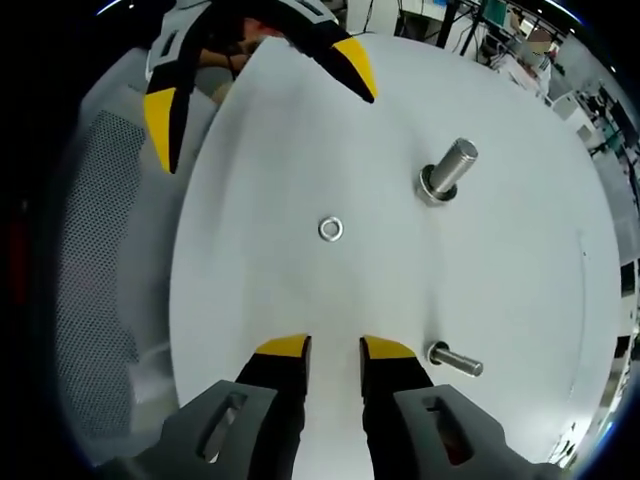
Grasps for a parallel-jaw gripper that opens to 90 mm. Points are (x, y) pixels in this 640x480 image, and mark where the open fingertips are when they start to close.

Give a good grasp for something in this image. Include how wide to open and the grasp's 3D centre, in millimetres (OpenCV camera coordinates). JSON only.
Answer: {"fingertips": [[427, 154], [467, 190]], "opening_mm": 41, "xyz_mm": [91, -55, 134]}

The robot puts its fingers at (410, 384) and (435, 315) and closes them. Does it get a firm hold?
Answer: No

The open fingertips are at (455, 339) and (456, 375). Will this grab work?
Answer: Yes

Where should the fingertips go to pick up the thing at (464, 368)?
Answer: [[438, 390], [465, 326]]

